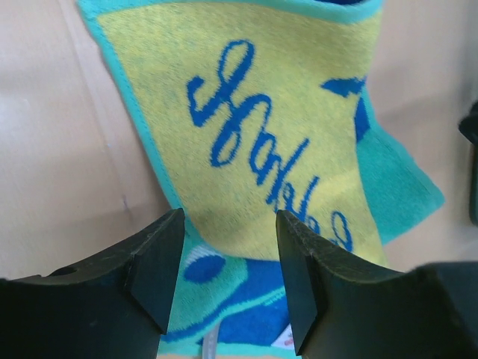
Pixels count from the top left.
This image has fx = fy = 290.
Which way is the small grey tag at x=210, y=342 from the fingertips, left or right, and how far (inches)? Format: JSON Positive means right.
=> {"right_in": -0.6}
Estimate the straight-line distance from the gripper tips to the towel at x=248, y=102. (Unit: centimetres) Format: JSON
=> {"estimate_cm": 7.2}
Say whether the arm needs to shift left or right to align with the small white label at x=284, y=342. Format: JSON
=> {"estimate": "right"}
